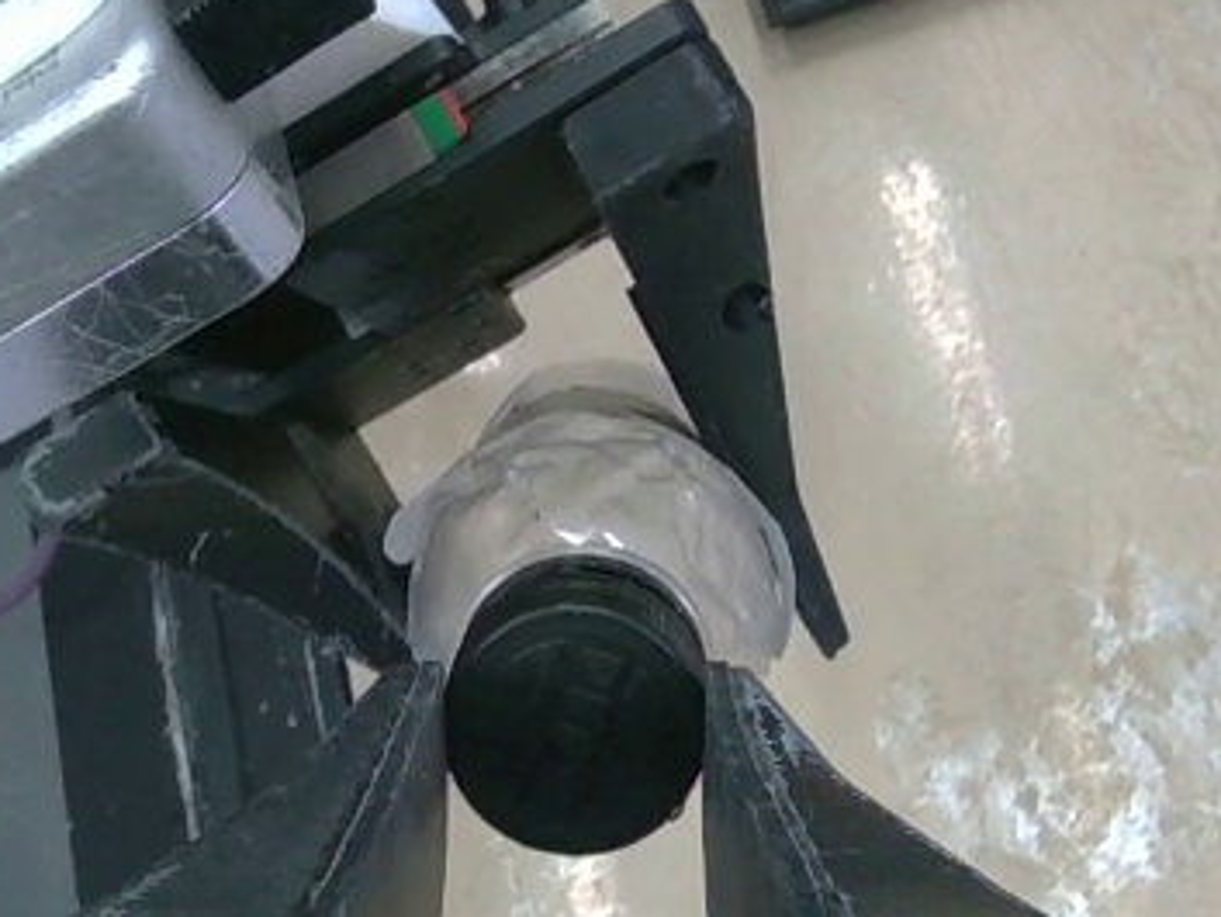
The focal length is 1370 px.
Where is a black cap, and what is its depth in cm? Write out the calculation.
Pixel: (575, 679)
Endpoints: (575, 562), (575, 852)
Span in the image = 852 − 562 = 290 px
Physical span ≈ 3.2 cm
Distance from the camera = focal length × physical span / span in the image = 1370 × 3.2 / 290 = 15.1 cm
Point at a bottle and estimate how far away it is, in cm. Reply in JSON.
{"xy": [645, 531], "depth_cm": 18.6}
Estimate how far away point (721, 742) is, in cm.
12.2
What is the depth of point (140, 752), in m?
0.486
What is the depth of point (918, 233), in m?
0.472
